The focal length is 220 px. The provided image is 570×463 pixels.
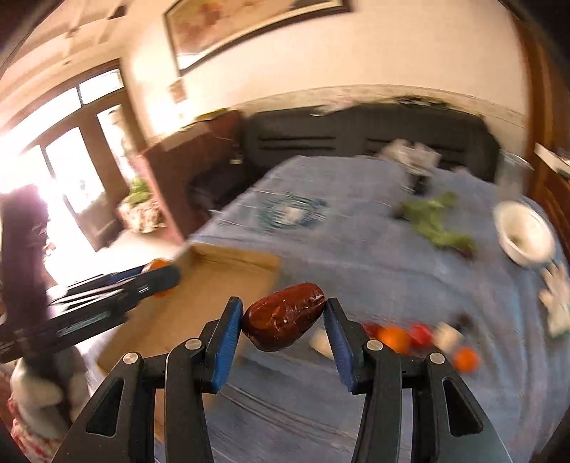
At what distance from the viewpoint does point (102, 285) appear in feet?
0.482

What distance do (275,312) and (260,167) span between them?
64.24 inches

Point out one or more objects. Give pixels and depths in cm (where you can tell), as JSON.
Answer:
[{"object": "dark sofa", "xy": [356, 135], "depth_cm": 114.7}, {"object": "white bowl", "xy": [524, 234]}, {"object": "patterned plate", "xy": [292, 211], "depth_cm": 48.4}, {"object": "dark red-brown date", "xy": [284, 321], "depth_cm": 11.0}, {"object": "cardboard box", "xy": [221, 281], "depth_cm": 36.0}, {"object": "orange", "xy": [158, 265]}]

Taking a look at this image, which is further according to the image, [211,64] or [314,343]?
[211,64]

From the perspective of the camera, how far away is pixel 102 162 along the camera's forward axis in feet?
7.129

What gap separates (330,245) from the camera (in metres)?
0.379

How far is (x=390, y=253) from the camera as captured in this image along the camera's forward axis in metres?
0.326

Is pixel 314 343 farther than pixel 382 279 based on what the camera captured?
No

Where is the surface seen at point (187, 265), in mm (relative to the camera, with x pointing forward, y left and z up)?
(401, 185, -40)

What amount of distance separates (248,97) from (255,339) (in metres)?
2.038

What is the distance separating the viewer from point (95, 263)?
204.7 cm

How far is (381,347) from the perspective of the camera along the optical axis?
75 mm

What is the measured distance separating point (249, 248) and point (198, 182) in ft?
4.224

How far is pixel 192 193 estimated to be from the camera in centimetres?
147.9

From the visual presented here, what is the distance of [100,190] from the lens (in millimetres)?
2273

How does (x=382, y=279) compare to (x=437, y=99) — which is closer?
(x=382, y=279)

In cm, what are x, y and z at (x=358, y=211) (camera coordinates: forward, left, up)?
(43.7, -16.2, 7.3)

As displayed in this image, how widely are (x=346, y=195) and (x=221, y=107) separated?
1.961 metres
